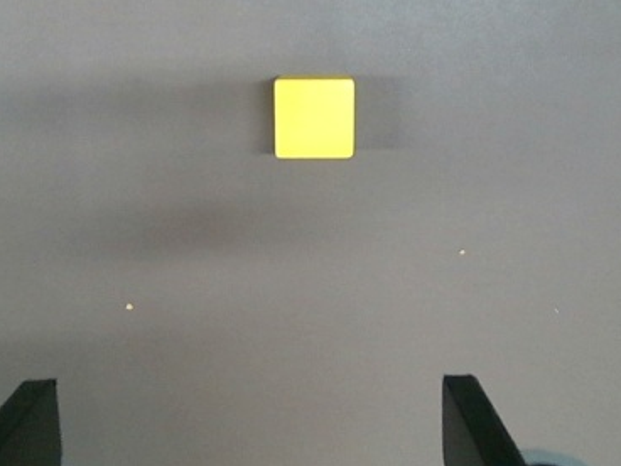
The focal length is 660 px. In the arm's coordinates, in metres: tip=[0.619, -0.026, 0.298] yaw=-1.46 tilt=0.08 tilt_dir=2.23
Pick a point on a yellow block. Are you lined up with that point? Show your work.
Yellow block: pixel (314, 107)
Spot straight below the gripper: (302, 169)
Offset right in the picture ≈ 0.010 m
Offset up in the picture ≈ 0.048 m
Picture right, in the arm's axes = (cos(yaw), sin(yaw)) = (cos(-1.46), sin(-1.46)) = (0.111, -0.994)
Picture up, in the arm's axes = (-sin(yaw), cos(yaw)) = (0.994, 0.111)
Move = offset right · picture right + offset up · picture up = 0.010 · (0.111, -0.994) + 0.048 · (0.994, 0.111) = (0.049, -0.005) m
Goal = tip + move = (0.619, -0.026) + (0.049, -0.005) = (0.668, -0.031) m
Distance to move = √(0.049² + (-0.005)²) = 0.049 m
Lined up (within 0.02 m)? 0.049 ≥ 0.02, so no
